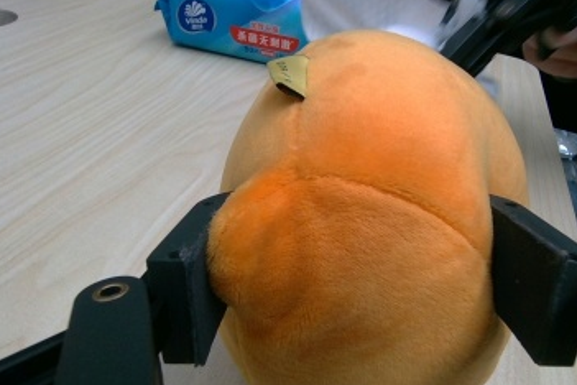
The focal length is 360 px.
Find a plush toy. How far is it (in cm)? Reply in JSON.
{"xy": [369, 163], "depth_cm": 6.7}
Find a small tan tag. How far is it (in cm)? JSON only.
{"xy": [286, 68], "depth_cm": 7.8}
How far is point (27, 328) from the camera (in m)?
0.139
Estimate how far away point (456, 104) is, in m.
0.077
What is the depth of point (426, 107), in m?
0.072
